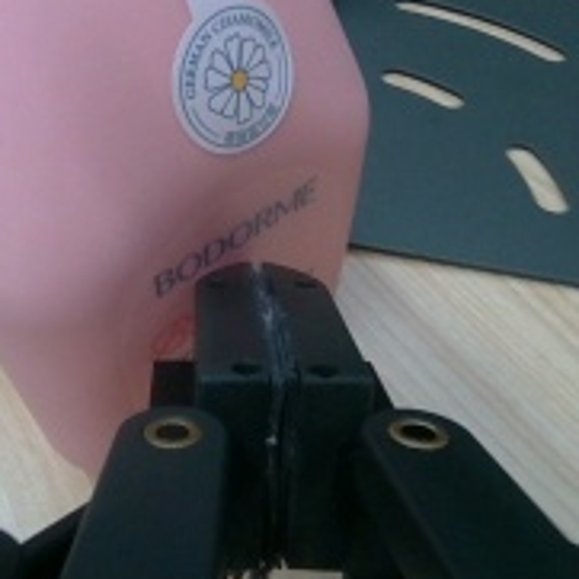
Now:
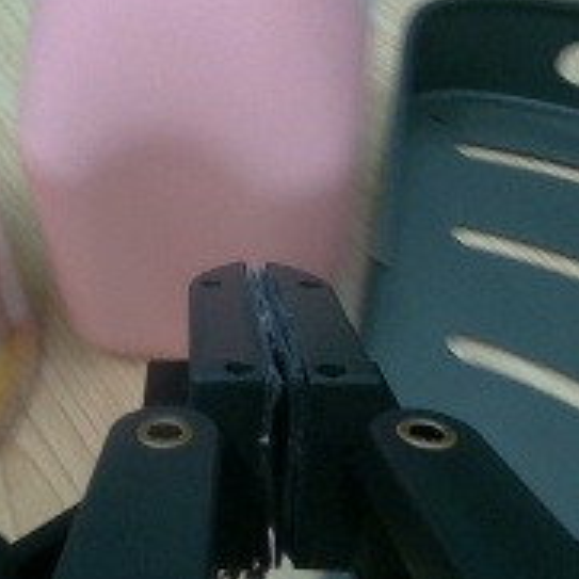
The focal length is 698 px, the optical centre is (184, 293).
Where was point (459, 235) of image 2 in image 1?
out of view
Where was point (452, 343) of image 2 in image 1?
[400, 5]
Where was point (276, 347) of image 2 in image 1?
on the gripper
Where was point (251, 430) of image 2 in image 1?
on the gripper
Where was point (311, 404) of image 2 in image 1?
on the gripper
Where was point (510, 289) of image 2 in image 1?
out of view
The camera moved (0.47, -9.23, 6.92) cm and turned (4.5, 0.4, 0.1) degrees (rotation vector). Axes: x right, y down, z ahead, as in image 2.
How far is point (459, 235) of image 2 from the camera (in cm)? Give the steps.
Same point in image 1: out of view, so can't triangulate
Depth by eye ~ 19.9 cm
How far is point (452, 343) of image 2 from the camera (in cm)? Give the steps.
Same point in image 1: (400, 5)
Lens distortion: small
With the camera's turn undone = (400, 5) rotated by (-4.5, -0.4, -0.1) degrees = (388, 67)
Disparity in y = 67 - 343 = -276 px
Pixels from centre = 67 - 293 = -226 px
Depth = (focal length * move down - pixels from centre * move ahead) / disparity = (698 * (-9.23) - (-226) * 6.92) / (-276) = (-6442.54 - (-1563.92)) / (-276) = -4878.62 / (-276) = 17.7 cm
